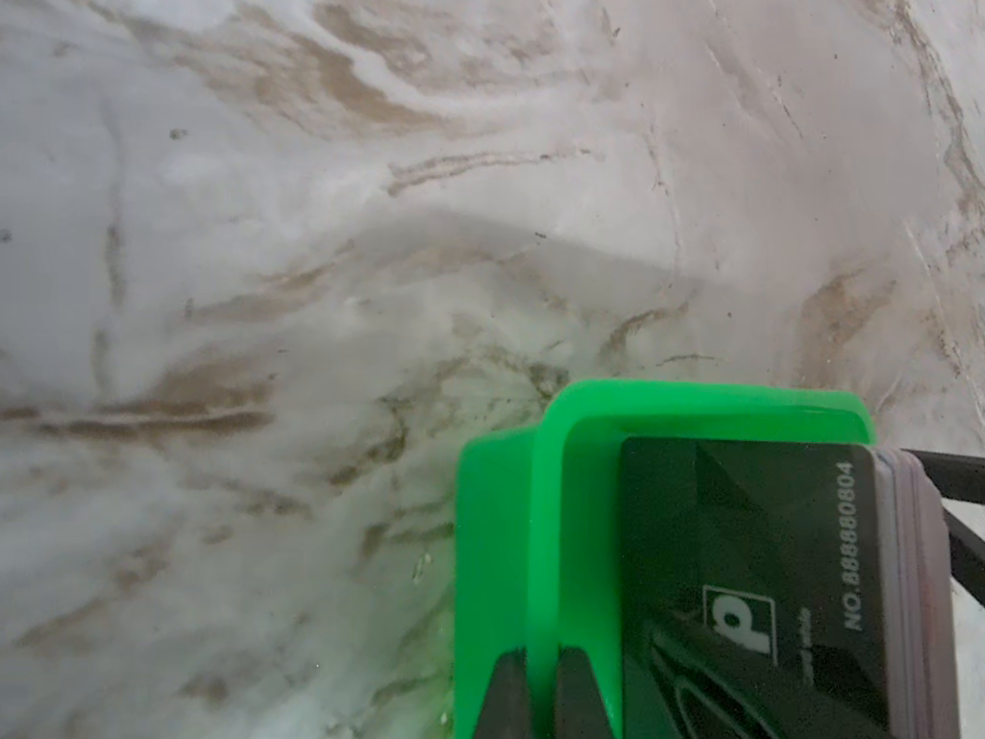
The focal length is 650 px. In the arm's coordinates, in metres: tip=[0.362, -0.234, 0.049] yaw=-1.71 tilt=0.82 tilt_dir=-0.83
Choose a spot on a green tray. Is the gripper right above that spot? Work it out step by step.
Green tray: at (534, 478)
Where the gripper would land: (421, 630)
Error right in the image ≈ -0.003 m
Error up in the image ≈ 0.031 m
Image right, in the arm's axes = (cos(yaw), sin(yaw)) = (cos(-1.71), sin(-1.71)) = (-0.139, -0.990)
Image up, in the arm's axes = (-sin(yaw), cos(yaw)) = (0.990, -0.139)
Move = error right × image right + error up × image up = -0.003 × (-0.139, -0.990) + 0.031 × (0.990, -0.139) = (0.031, -0.001) m
New position = tip + move = (0.362, -0.234) + (0.031, -0.001) = (0.393, -0.235) m
Length of the move = √(0.031² + (-0.001)²) = 0.031 m
Lined up (within 0.02 m)? 0.031 ≥ 0.02, so no
